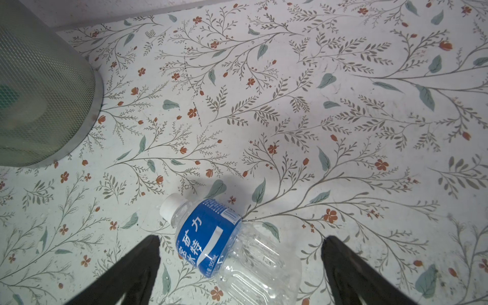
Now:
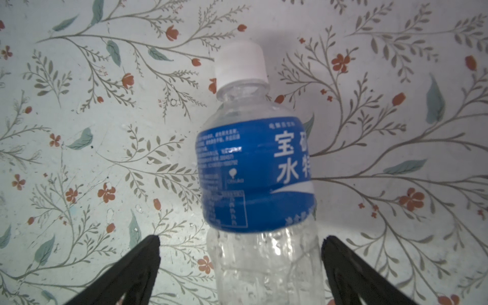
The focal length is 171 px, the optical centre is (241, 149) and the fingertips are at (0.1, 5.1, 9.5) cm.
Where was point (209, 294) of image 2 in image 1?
out of view
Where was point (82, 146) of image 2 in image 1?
[131, 225]
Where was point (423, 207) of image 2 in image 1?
[337, 219]
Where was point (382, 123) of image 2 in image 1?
[301, 175]
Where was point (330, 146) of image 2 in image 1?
[277, 194]
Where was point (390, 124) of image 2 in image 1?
[305, 175]
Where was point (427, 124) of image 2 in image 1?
[324, 171]
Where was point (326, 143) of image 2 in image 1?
[275, 192]
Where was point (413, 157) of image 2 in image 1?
[323, 191]
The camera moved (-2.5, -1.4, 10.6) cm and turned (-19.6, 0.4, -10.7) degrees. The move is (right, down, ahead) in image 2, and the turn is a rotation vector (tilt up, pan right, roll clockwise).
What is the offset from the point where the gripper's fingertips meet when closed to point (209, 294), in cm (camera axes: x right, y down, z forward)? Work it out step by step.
Match in image 1: out of view, so can't triangulate
Estimated depth ≈ 14.4 cm
Right of the camera ≈ -2.7 cm
Down from the camera ≈ 11.4 cm
From the fingertips = (right, down, depth) − fingertips = (-2.7, 11.4, 14.4) − (0.1, 5.1, 9.5) = (-2.8, 6.3, 4.9) cm
Between the fingers? no
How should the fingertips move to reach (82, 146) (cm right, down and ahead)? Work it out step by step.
Match in image 1: (131, 225)
Lens distortion: small
With the camera's turn undone = (131, 225) rotated by (19.6, -0.4, 10.7) degrees = (130, 143)
Disparity in x = 130 − 82 = 48 px
Pixels from centre = 130 − 241 = -111 px
Depth = (focal length × move right − pixels from centre × move ahead) ÷ disparity = (171 × (-2.5) − (-111) × 10.6) ÷ 48 = (-427.5 − (-1176.6)) ÷ 48 = 749.1 ÷ 48 = 15.6 cm
Right of the camera = (x − centre x) × depth ÷ focal length = (82 − 241) × 15.6 ÷ 171 = -14.5 cm
Down from the camera = (y − centre y) × depth ÷ focal length = (146 − 149) × 15.6 ÷ 171 = -0.3 cm
From the fingertips = (right, down, depth) − fingertips = (-14.5, -0.3, 15.6) − (0.1, 5.1, 9.5) = (-14.6, -5.4, 6.1) cm
Between the fingers? no
